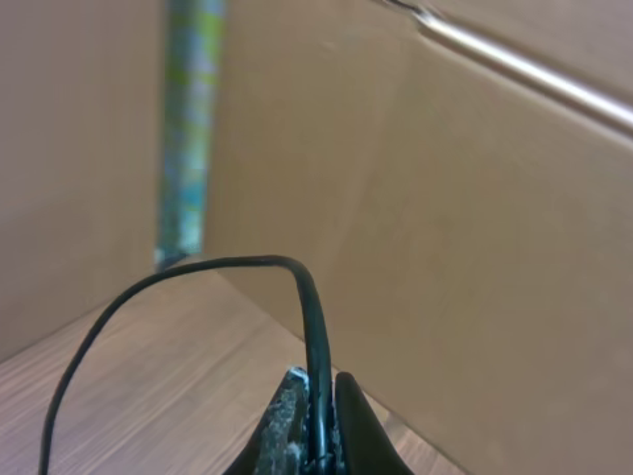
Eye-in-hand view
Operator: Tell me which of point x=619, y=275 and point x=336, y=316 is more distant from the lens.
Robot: point x=336, y=316
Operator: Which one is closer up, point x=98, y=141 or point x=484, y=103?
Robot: point x=484, y=103
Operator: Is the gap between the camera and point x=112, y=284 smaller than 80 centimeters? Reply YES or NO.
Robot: YES
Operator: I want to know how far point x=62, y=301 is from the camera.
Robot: 51.6 centimeters
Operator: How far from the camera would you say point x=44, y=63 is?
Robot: 35.4 centimeters
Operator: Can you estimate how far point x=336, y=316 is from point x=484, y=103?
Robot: 31.7 centimeters
